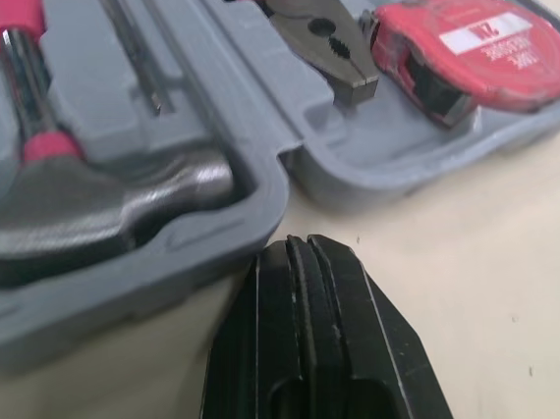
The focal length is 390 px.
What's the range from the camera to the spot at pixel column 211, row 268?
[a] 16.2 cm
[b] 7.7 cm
b
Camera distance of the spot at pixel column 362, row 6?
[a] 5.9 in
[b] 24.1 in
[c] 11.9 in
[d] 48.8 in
a
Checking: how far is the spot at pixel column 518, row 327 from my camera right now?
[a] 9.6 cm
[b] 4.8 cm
a
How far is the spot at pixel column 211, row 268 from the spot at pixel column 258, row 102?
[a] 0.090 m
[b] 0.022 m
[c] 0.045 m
c
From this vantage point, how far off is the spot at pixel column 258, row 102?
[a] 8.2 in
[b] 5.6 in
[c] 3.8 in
c
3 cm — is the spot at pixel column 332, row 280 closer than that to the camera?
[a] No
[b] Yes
a
